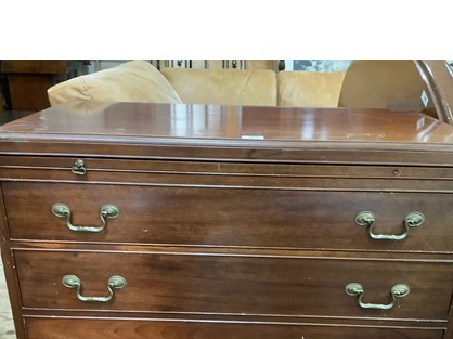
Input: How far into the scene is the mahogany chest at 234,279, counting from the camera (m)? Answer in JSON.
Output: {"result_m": 1.306}
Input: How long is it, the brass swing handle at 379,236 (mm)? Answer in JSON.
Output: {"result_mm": 112}
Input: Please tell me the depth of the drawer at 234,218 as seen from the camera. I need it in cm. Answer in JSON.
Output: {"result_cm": 126.3}
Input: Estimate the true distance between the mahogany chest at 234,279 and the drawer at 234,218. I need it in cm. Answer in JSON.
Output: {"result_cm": 11.8}
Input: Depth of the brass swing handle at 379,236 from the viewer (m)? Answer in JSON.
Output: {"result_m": 1.265}
